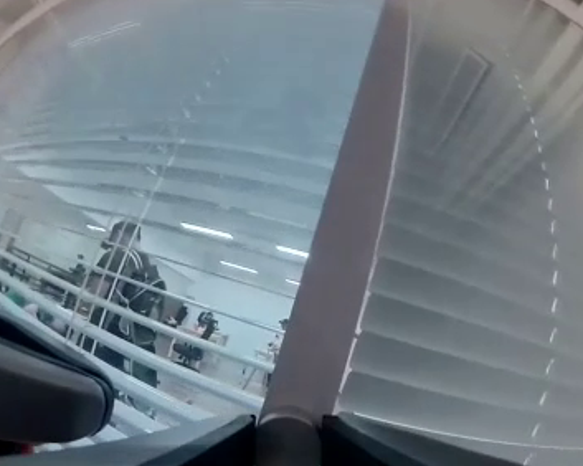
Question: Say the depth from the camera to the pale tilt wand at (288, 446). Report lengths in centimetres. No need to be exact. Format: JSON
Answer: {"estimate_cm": 8}

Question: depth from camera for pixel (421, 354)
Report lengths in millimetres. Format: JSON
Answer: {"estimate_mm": 121}

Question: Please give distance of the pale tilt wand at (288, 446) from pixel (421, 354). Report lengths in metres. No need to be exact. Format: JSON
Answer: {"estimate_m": 0.09}

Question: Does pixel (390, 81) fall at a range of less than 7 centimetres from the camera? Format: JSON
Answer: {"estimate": false}

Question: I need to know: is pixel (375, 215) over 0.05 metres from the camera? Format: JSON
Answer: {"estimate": true}

